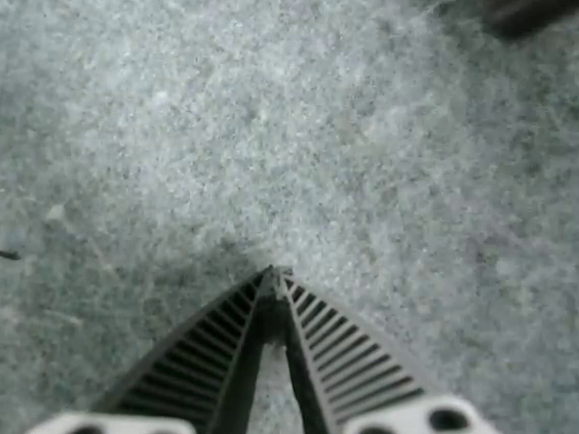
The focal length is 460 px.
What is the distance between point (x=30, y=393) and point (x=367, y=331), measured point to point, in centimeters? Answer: approx. 11.3 centimeters
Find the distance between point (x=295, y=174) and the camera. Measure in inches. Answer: approx. 5.8 inches
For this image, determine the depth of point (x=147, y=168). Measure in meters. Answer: approx. 0.152 meters
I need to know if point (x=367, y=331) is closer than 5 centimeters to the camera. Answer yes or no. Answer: no
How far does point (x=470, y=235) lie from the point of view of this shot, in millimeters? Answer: approx. 138 millimeters
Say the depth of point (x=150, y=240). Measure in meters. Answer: approx. 0.149 meters
